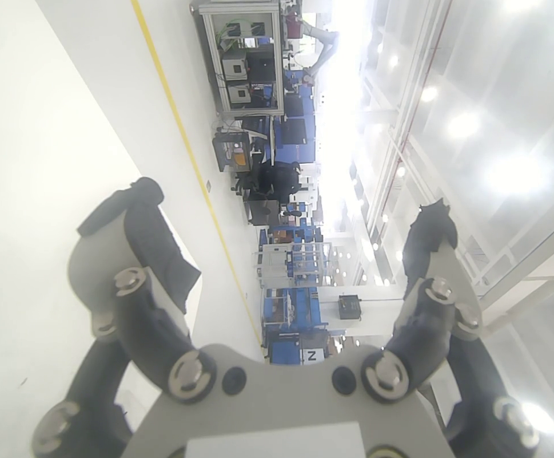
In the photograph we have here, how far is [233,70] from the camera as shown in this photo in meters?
2.954

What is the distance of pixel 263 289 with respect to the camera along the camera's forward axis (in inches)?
270.39

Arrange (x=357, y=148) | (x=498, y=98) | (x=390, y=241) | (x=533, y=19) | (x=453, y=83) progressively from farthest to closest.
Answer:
(x=390, y=241) > (x=357, y=148) > (x=453, y=83) > (x=498, y=98) > (x=533, y=19)

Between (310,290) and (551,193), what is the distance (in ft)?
17.518

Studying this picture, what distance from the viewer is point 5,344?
340 millimetres

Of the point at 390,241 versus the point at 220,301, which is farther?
the point at 390,241

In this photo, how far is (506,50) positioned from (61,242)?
5.673 m

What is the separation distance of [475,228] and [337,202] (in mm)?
3137

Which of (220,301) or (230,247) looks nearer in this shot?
(220,301)

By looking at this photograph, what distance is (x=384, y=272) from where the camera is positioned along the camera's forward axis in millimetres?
7717

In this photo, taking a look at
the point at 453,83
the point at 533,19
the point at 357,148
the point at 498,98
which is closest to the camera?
the point at 533,19

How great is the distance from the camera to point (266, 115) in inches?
130.67

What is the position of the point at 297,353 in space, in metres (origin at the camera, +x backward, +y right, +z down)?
(-6.588, 0.551, 2.948)

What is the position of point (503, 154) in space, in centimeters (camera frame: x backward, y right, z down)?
(-389.2, 383.6, -126.5)

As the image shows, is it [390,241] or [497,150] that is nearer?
[497,150]

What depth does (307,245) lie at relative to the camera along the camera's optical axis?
680.3 centimetres

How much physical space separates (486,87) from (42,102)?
5.749 metres

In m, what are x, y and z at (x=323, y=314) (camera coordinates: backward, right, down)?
(-7.250, 1.321, 2.262)

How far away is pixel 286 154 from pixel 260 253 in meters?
2.892

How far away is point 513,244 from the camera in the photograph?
431.2 centimetres

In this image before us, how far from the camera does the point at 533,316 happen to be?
454.1 cm

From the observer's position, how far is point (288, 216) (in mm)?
6010

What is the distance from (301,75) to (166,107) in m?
2.245
